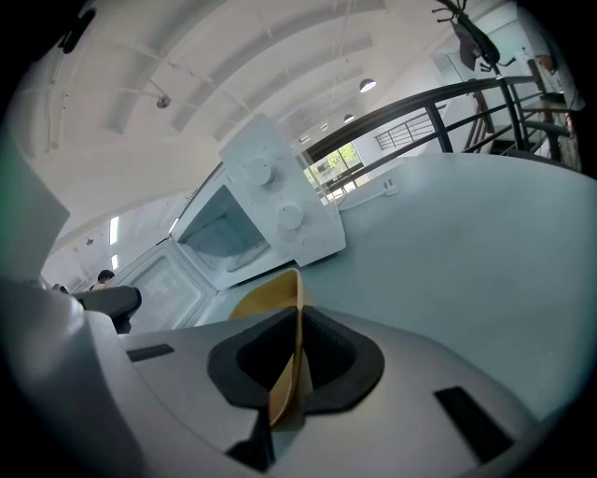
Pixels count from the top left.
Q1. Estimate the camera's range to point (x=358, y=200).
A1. approximately 16.5 inches

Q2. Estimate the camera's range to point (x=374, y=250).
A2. approximately 7.9 inches

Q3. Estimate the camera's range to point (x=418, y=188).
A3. approximately 10.4 inches

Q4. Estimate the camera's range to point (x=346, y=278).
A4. approximately 7.5 inches

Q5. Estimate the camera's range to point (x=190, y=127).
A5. approximately 92.2 inches

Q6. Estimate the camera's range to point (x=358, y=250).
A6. approximately 8.9 inches

